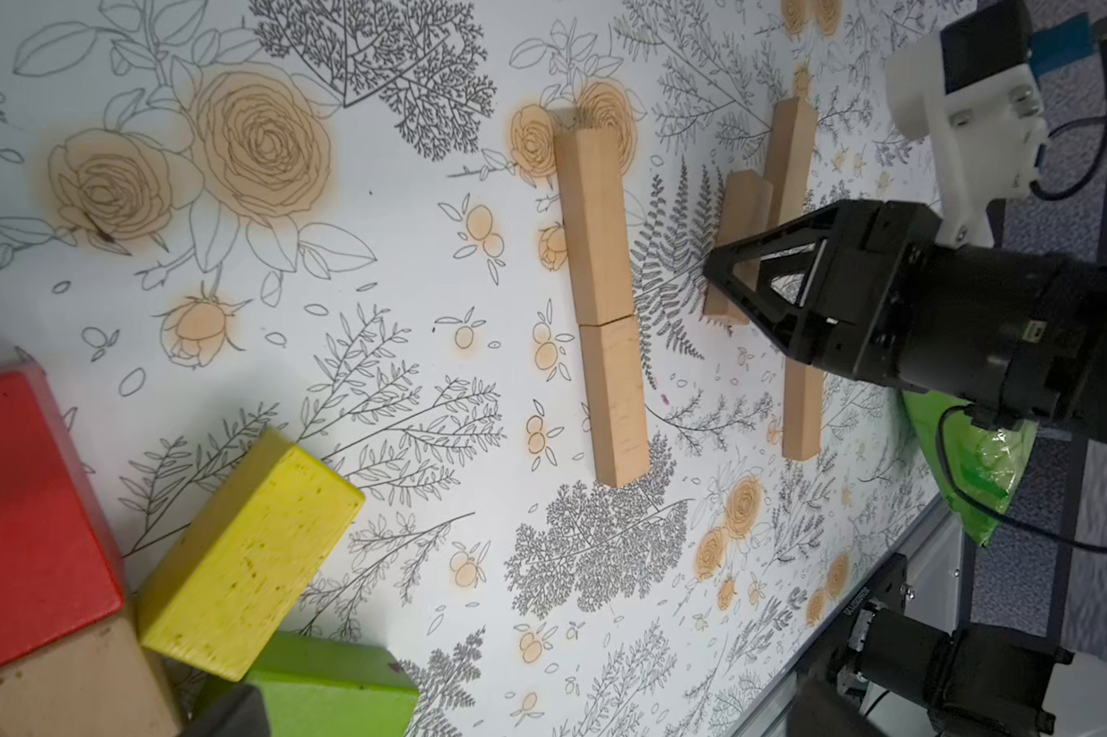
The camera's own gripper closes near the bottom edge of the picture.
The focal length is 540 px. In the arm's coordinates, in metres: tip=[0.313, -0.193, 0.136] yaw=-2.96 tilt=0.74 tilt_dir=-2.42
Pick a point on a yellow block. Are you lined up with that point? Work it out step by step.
Yellow block: pixel (251, 543)
Going straight down, the gripper lands at: (343, 554)
Offset right in the image ≈ -0.025 m
Offset up in the image ≈ 0.009 m
Image right, in the arm's axes = (cos(yaw), sin(yaw)) = (cos(-2.96), sin(-2.96)) = (-0.984, -0.181)
Image up, in the arm's axes = (-sin(yaw), cos(yaw)) = (0.181, -0.984)
Move = offset right * image right + offset up * image up = -0.025 * (-0.984, -0.181) + 0.009 * (0.181, -0.984) = (0.026, -0.004) m
Goal = tip + move = (0.313, -0.193) + (0.026, -0.004) = (0.339, -0.197) m
Length of the move = sqrt(0.026^2 + (-0.004)^2) = 0.026 m
Lined up (within 0.02 m)? 0.026 >= 0.02, so no
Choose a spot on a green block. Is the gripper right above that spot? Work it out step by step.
Green block: pixel (326, 706)
Going straight down, the gripper lands at: (343, 554)
Offset right in the image ≈ -0.006 m
Offset up in the image ≈ -0.046 m
Image right, in the arm's axes = (cos(yaw), sin(yaw)) = (cos(-2.96), sin(-2.96)) = (-0.984, -0.181)
Image up, in the arm's axes = (-sin(yaw), cos(yaw)) = (0.181, -0.984)
Move = offset right * image right + offset up * image up = -0.006 * (-0.984, -0.181) + (-0.046) * (0.181, -0.984) = (-0.002, 0.046) m
Goal = tip + move = (0.313, -0.193) + (-0.002, 0.046) = (0.311, -0.147) m
Length of the move = sqrt((-0.002)^2 + 0.046^2) = 0.046 m
Lined up (within 0.02 m)? 0.046 >= 0.02, so no
